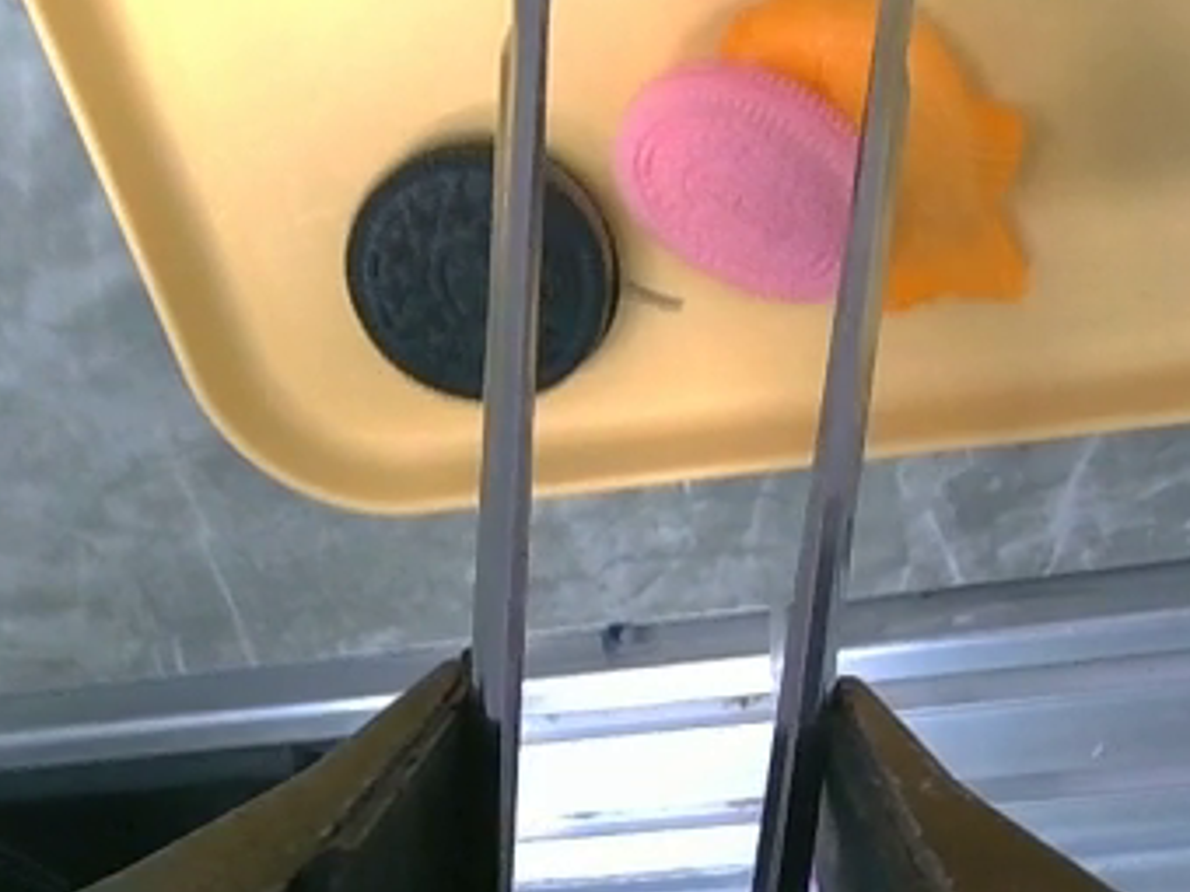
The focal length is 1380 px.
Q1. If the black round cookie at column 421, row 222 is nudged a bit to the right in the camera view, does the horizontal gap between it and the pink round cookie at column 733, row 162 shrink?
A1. yes

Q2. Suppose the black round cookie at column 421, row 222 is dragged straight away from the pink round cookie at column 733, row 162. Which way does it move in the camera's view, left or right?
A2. left

